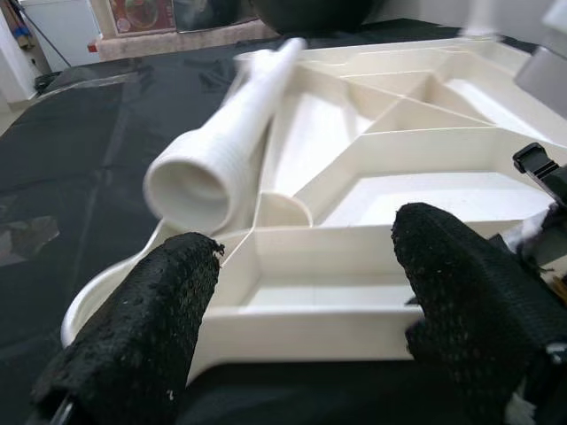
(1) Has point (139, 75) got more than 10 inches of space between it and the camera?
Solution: yes
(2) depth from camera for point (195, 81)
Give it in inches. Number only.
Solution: 21.4
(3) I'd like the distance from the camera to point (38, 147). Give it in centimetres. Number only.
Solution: 37.2
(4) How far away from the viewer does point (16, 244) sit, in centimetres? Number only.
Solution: 23.7
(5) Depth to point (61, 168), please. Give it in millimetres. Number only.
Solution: 327
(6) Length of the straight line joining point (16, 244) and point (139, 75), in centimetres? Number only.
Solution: 44.6
